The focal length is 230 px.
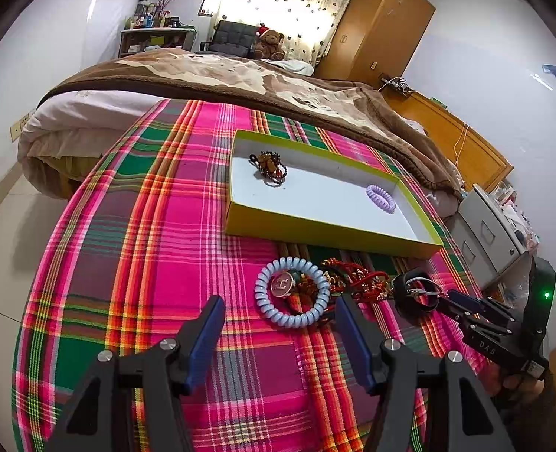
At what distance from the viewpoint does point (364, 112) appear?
136.3cm

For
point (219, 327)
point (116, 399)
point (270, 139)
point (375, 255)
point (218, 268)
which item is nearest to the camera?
point (116, 399)

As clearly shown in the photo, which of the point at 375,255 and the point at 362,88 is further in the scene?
the point at 362,88

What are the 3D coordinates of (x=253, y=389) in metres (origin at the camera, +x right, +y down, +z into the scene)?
(-0.015, 0.099, 0.112)

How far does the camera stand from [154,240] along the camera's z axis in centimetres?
16.0

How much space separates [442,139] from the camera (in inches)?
48.85

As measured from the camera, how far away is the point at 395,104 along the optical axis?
1.668 meters

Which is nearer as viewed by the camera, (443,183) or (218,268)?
(218,268)

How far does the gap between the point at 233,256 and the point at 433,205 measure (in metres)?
0.914

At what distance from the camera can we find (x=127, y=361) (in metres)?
0.061

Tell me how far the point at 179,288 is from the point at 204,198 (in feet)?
0.312

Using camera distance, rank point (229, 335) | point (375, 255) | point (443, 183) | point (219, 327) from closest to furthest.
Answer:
point (219, 327) → point (229, 335) → point (375, 255) → point (443, 183)

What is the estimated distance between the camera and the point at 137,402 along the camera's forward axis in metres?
0.080

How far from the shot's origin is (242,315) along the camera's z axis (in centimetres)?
14.6

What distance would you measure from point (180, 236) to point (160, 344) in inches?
4.47

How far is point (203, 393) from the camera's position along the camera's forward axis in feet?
0.330

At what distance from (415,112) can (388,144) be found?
1.313 meters

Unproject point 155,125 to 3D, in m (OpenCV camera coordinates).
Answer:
(-0.179, -0.150, 0.277)

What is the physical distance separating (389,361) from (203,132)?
339 millimetres

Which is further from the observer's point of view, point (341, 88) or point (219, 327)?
point (341, 88)

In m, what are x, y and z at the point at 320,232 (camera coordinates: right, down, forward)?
(0.037, 0.005, 0.197)

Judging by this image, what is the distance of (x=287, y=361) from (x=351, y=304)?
67 millimetres

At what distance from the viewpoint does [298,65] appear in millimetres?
2042
